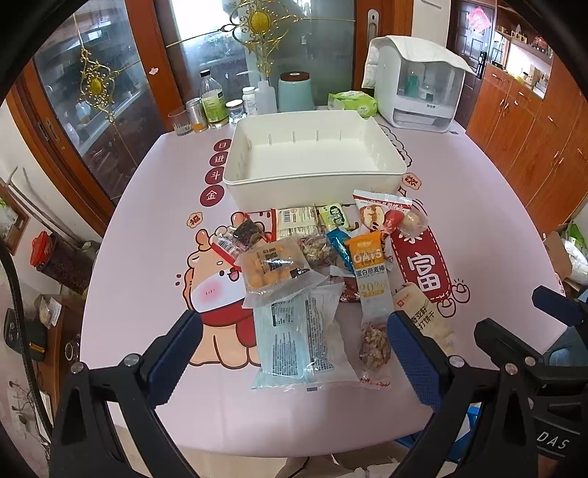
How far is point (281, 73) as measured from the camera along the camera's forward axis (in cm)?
58.2

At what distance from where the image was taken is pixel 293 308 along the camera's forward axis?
0.287m

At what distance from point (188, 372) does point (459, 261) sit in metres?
0.493

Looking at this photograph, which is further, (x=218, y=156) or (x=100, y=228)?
(x=100, y=228)

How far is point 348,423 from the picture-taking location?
0.226 metres

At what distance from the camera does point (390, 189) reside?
0.373 metres

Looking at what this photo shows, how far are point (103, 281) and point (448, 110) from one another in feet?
3.372

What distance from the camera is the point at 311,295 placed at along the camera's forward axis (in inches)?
11.68

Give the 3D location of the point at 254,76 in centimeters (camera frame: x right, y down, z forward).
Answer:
(-12.6, -56.7, 57.8)

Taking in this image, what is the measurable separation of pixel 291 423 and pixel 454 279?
0.343 metres

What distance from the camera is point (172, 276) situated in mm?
358

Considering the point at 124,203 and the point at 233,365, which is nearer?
the point at 233,365

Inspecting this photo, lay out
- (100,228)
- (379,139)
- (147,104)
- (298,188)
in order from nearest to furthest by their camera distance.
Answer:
(298,188), (379,139), (100,228), (147,104)

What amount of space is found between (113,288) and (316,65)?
0.849 meters

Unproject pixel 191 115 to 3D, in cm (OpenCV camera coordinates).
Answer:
(-32.1, -42.3, 57.4)

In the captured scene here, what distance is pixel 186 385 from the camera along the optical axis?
0.262 m

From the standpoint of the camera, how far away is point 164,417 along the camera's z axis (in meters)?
0.231

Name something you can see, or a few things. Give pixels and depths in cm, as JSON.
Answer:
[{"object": "white appliance", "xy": [419, 88], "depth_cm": 45.5}, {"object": "teal canister", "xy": [295, 91], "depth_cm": 54.1}, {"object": "pale blue packet", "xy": [298, 338], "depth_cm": 25.9}, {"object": "empty white bin", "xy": [312, 180], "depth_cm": 34.8}, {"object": "green tissue pack", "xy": [352, 103], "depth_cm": 55.4}, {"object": "pink printed tablecloth", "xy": [146, 235], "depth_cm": 41.3}]
